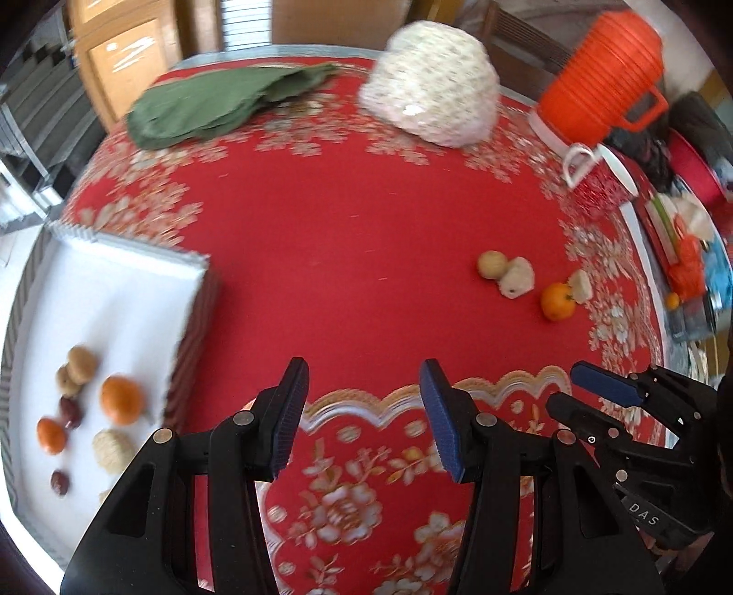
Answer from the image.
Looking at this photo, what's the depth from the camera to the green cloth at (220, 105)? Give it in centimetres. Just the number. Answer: 21.4
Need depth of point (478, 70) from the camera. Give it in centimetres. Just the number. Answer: 19.6
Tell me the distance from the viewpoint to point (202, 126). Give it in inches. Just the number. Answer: 8.5
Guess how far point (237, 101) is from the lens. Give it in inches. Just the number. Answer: 8.3
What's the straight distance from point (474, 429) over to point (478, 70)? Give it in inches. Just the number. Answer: 12.1
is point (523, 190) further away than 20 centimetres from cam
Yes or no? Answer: yes
